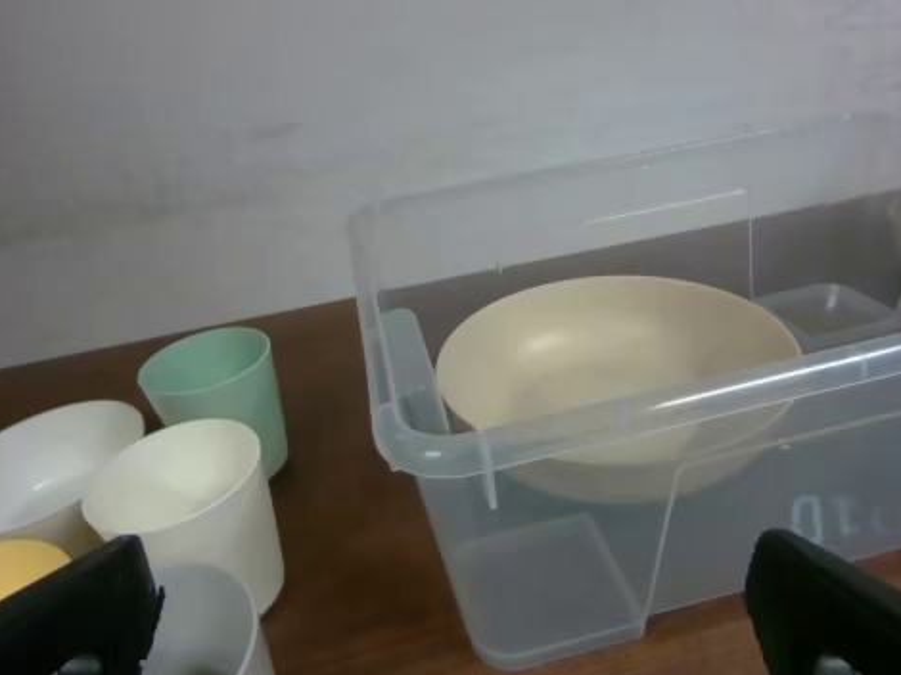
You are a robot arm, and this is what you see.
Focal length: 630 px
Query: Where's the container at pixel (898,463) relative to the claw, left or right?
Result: Right.
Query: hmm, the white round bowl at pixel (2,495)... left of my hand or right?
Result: Left.
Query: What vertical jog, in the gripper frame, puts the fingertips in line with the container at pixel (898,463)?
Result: Down: 8.0 cm.
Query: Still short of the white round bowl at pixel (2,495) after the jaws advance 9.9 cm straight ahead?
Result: Yep.
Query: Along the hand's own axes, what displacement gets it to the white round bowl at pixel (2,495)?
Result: Left: 29.2 cm, down: 18.7 cm, forward: 24.1 cm.
